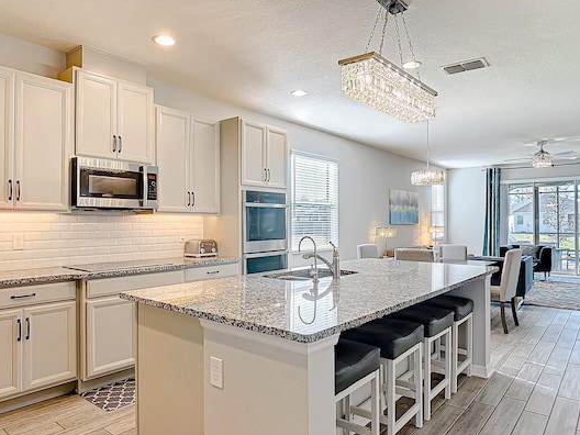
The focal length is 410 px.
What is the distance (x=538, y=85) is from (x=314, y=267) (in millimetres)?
3358

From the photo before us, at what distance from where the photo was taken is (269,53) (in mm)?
3499

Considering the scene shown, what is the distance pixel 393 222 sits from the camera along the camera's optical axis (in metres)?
8.58

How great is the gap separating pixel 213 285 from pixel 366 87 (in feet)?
4.91

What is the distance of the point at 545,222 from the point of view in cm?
1014

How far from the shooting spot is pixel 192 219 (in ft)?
15.0

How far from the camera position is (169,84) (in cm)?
429

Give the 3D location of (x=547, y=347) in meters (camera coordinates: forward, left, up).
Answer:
(4.23, -2.66, -1.34)

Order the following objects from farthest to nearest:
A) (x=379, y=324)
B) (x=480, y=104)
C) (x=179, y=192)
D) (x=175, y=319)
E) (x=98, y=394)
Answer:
(x=480, y=104) > (x=179, y=192) > (x=98, y=394) > (x=379, y=324) > (x=175, y=319)

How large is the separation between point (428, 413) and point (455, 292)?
3.96ft

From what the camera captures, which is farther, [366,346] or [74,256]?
[74,256]

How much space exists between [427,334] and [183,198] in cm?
260

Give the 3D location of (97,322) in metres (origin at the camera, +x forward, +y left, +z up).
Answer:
(3.14, 1.49, -0.81)

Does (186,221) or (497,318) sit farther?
(497,318)

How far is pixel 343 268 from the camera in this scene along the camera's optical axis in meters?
3.43

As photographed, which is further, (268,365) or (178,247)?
(178,247)

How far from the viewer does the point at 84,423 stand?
2.67 metres

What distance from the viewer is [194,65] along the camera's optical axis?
3.78 m

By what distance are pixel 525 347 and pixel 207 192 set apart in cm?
368

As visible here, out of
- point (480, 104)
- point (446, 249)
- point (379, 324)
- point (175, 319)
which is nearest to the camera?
point (175, 319)

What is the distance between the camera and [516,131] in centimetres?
656

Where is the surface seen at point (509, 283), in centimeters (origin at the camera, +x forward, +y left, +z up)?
(493, -263, -80)

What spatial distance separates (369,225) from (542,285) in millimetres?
3785
